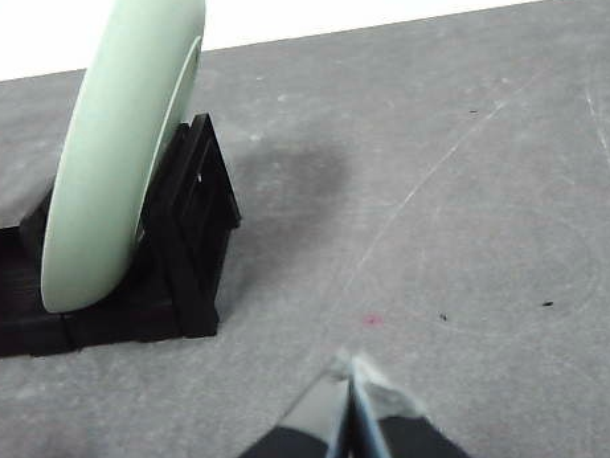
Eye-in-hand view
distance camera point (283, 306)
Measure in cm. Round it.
Its depth is about 33 centimeters.
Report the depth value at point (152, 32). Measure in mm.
Roughly 248 millimeters from the viewpoint.
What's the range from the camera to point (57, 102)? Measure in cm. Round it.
It's about 68 centimeters away.
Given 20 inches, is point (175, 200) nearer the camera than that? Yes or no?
Yes.
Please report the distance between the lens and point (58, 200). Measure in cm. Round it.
Approximately 23 centimeters.
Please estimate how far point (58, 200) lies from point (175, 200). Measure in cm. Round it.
Best guess: 7 centimeters.
